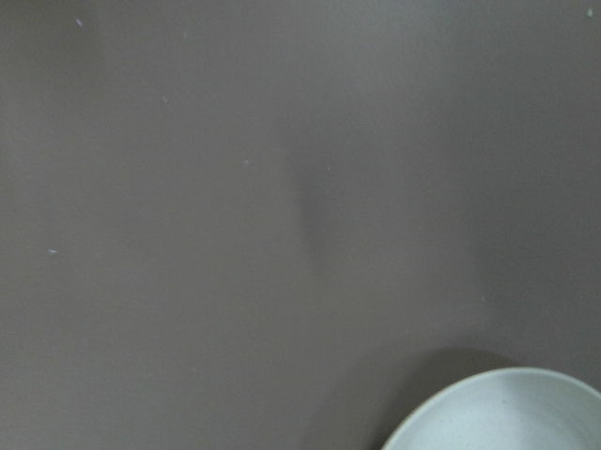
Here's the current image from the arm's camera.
Query: distance camera point [305, 108]
Result: 0.267 m
Query: Between point [491, 381] and point [18, 291], what's closest to the camera?
Result: Point [18, 291]
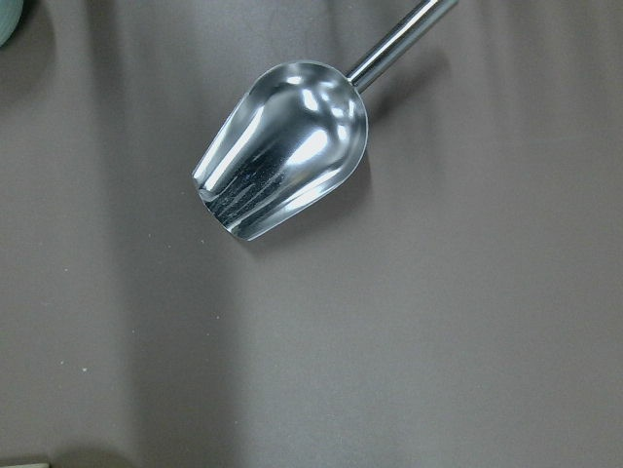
Query: distance camera point [162, 99]
Result: 0.365 m
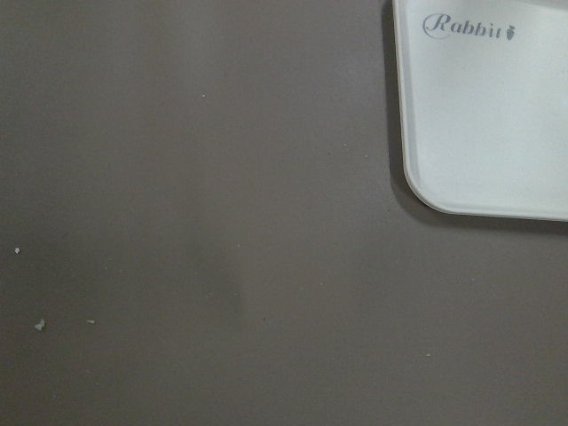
Query: distance camera point [266, 239]
Result: 0.275 m
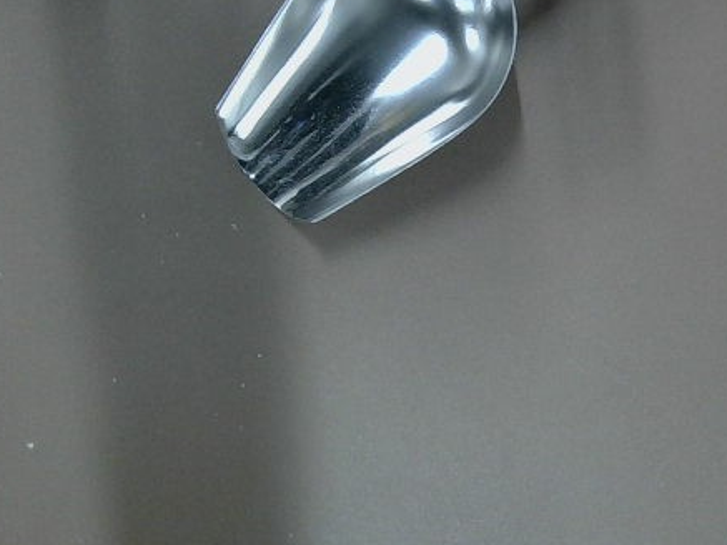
Query: distance camera point [59, 492]
Result: 0.386 m
